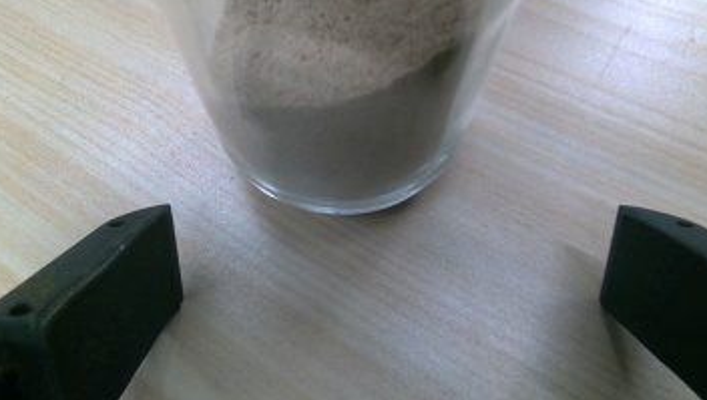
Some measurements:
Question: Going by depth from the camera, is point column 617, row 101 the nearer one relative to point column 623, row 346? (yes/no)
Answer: no

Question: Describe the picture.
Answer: A clear container partly filled with a brownish-grey powder stands on a light wood-grain surface, with two dark gripper fingers in the lower corners.

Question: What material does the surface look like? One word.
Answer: Wood

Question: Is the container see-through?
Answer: Yes, the container is transparent.

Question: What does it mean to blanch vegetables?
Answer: Boil briefly, then cool in ice water.

